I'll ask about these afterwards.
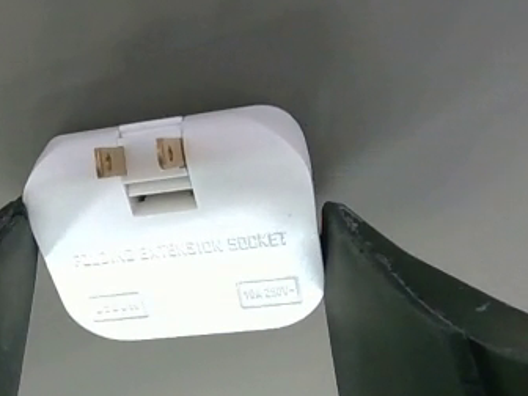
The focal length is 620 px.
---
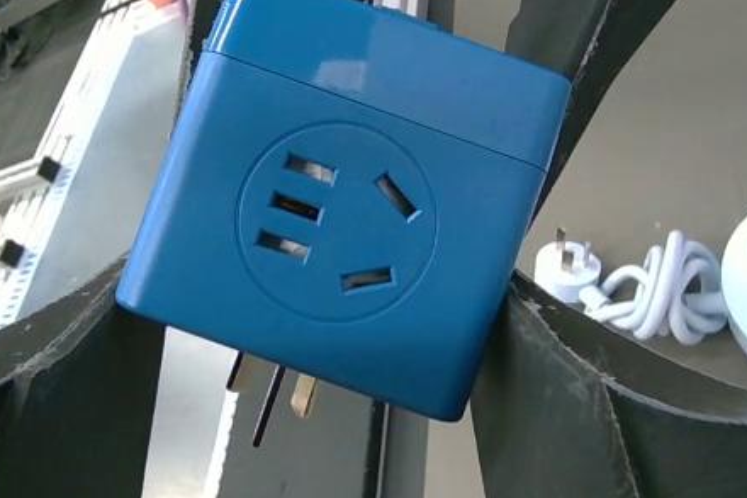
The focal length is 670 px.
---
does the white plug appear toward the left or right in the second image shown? right
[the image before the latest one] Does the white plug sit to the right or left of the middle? left
